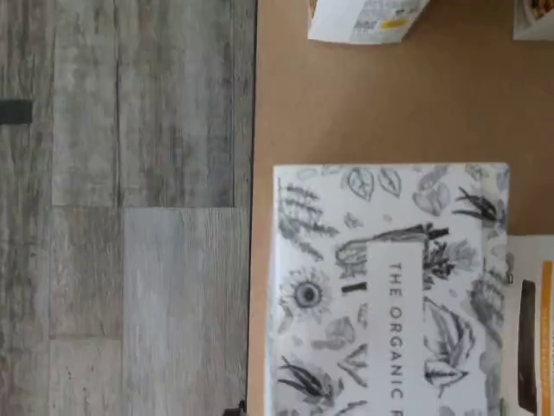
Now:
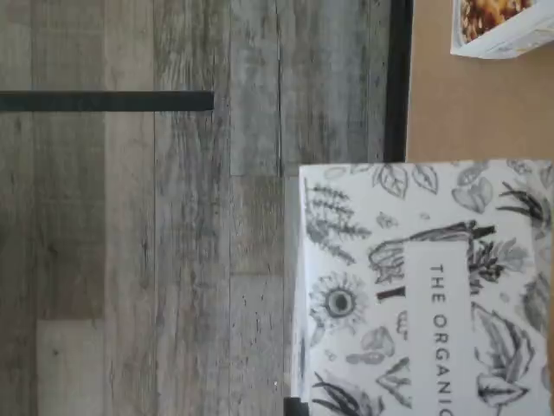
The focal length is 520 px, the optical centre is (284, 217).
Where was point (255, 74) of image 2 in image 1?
[86, 78]
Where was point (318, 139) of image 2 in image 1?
[168, 158]
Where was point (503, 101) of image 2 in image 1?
[382, 101]
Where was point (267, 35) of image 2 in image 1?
[102, 29]
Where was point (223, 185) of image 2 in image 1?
[42, 219]
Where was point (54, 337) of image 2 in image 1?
out of view
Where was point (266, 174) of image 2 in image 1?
[99, 204]
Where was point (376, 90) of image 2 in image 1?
[243, 97]
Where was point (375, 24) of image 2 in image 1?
[240, 15]
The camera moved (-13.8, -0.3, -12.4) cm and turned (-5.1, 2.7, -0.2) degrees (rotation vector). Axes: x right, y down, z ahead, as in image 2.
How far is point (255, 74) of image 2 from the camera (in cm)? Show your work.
Match in image 1: (86, 78)
Lens distortion: small
Corrected for the turn = (86, 78) rotated by (5.1, -2.7, 0.2) degrees = (52, 23)
Parallax in x = 52 - 255 = -203 px
Pixels from centre = 52 - 284 = -232 px
Depth = (focal length * move right - pixels from centre * move ahead) / parallax = (520 * (-13.8) - (-232) * (-12.4)) / (-203) = (-7176 - 2876.8) / (-203) = -10052.8 / (-203) = 49.5 cm
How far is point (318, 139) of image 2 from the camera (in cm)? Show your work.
Match in image 1: (168, 158)
Lens distortion: small
Corrected for the turn = (168, 158) rotated by (5.1, -2.7, 0.2) degrees = (140, 109)
Parallax in x = 140 - 318 = -178 px
Pixels from centre = 140 - 284 = -144 px
Depth = (focal length * move right - pixels from centre * move ahead) / parallax = (520 * (-13.8) - (-144) * (-12.4)) / (-178) = (-7176 - 1785.6) / (-178) = -8961.6 / (-178) = 50.3 cm
